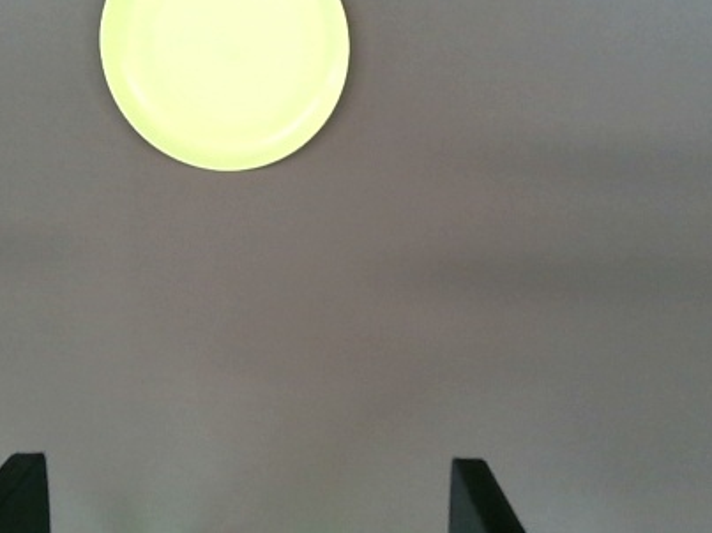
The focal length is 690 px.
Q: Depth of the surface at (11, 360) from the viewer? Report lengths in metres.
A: 0.600
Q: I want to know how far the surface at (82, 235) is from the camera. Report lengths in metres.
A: 0.559
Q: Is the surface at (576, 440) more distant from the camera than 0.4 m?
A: yes
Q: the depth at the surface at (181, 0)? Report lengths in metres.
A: 0.488
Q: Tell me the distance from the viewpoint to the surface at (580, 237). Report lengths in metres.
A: 0.595
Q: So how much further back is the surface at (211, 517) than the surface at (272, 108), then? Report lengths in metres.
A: 0.162
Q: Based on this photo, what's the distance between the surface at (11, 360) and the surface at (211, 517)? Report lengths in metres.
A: 0.250
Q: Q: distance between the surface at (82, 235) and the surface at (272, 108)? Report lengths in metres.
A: 0.195
